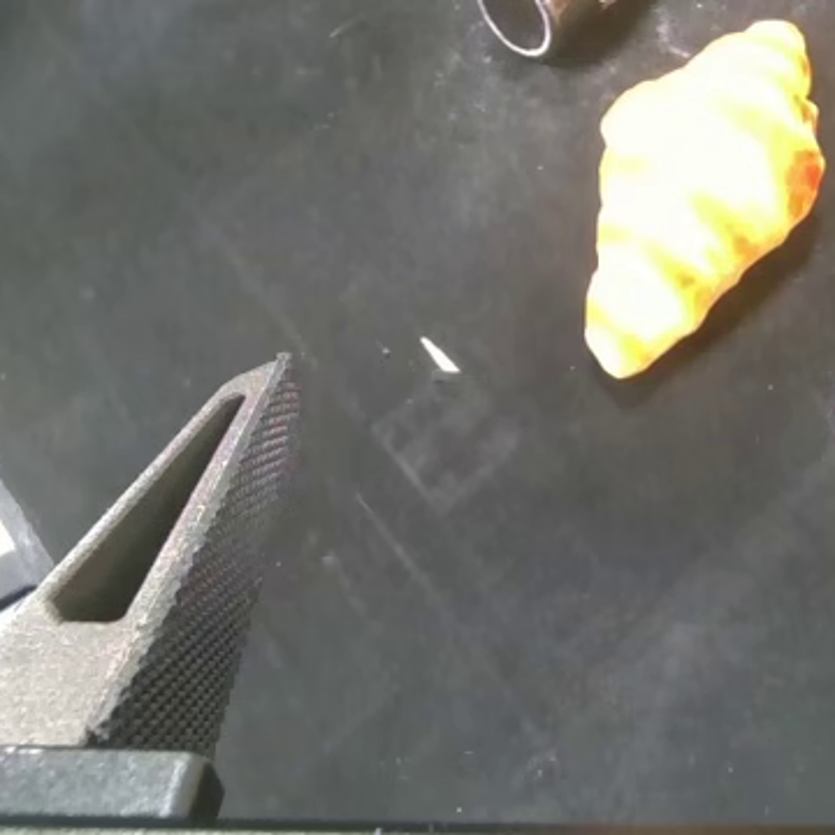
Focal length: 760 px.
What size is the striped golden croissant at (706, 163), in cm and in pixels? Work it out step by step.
Physical size: about 12.0 cm
Opposite edges: (592, 281), (807, 60)
Size in pixels = sqrt((807 - 592)^2 + (281 - 60)^2) = 308 px
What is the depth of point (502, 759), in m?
0.28
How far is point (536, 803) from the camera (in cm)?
26.9
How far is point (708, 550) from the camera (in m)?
0.28
